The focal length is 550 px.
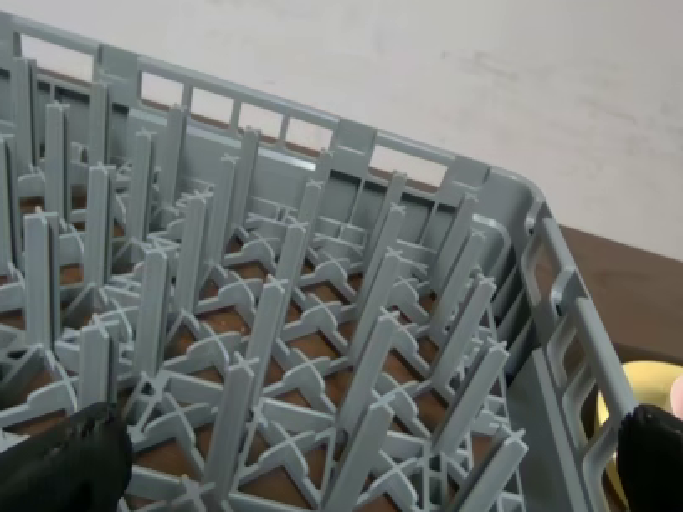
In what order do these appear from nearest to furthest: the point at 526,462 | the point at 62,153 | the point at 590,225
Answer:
the point at 526,462 < the point at 62,153 < the point at 590,225

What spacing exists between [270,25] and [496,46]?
0.751 ft

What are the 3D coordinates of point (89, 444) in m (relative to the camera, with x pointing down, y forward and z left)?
(0.029, 0.086, 0.039)

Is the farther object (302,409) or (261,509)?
(302,409)

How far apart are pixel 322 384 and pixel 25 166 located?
0.938ft

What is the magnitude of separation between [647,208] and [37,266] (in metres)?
0.607

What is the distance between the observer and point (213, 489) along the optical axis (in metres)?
0.244

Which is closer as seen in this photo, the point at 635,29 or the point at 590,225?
the point at 635,29

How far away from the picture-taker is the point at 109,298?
1.097 ft

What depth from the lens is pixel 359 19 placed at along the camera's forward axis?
53.4 cm

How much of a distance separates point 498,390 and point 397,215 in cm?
13.3

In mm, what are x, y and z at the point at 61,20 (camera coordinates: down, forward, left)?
(-246, 572, 292)

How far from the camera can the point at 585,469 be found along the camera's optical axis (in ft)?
0.814

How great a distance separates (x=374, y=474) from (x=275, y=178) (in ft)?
0.806

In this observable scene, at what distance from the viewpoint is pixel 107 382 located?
8.55 inches

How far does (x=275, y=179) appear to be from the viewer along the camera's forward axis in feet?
1.445

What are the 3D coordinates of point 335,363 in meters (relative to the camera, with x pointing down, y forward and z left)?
(0.067, 0.339, 0.003)

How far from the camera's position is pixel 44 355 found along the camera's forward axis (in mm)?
289

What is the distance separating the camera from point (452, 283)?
37.3 cm

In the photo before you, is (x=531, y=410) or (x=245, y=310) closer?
(x=531, y=410)

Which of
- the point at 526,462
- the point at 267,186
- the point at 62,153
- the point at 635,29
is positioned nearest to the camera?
the point at 526,462

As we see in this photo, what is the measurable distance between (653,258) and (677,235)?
0.149ft

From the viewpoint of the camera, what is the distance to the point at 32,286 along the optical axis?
0.884 ft
